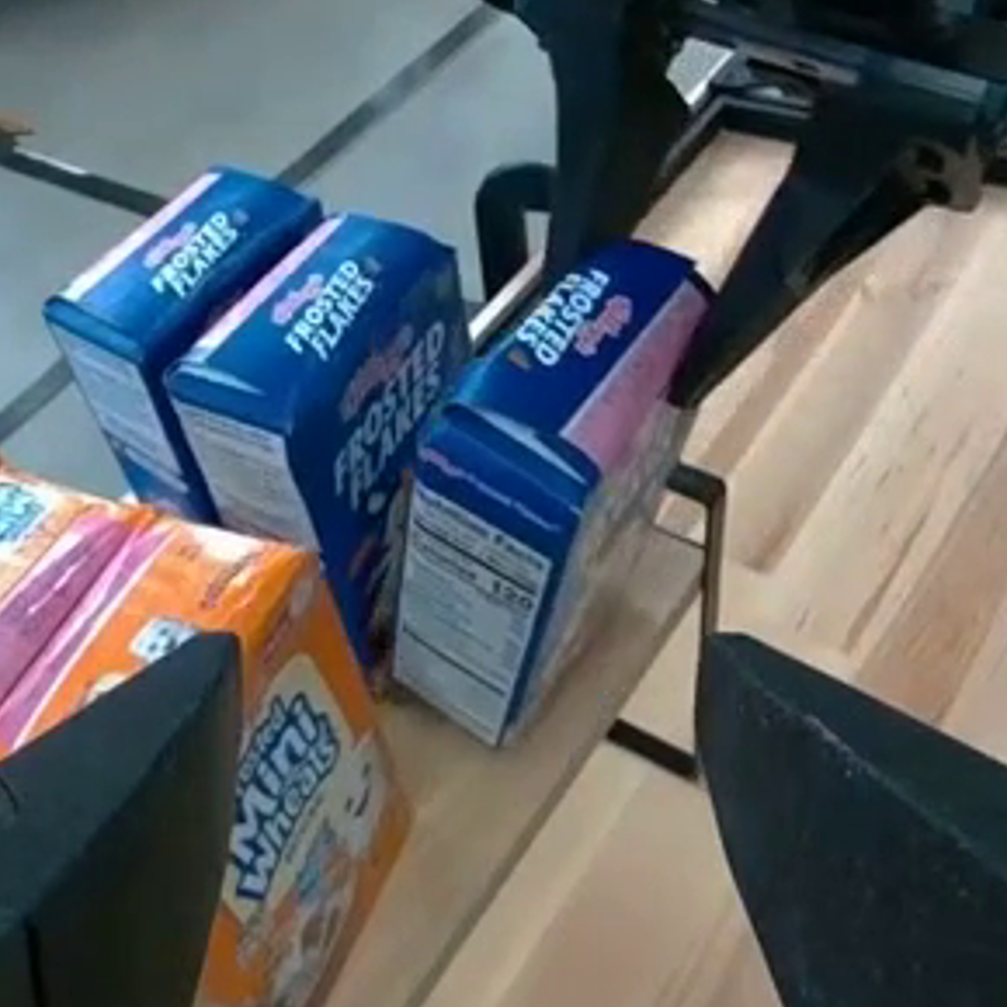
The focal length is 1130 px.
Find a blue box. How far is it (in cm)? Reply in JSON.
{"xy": [133, 310], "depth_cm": 28.9}
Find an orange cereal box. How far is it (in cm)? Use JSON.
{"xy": [192, 581], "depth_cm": 22.2}
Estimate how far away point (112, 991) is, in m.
0.07
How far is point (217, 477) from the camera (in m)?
0.29
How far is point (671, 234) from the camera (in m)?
0.70
